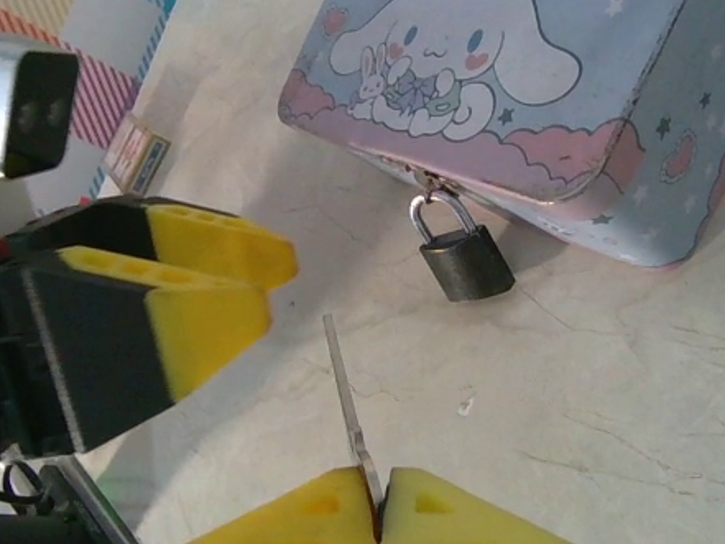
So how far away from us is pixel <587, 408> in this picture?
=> Roughly 23cm from the viewpoint.
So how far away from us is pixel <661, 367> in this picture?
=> Roughly 21cm from the viewpoint.
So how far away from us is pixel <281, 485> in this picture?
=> Roughly 33cm from the viewpoint.
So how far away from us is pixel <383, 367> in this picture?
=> Roughly 30cm from the viewpoint.
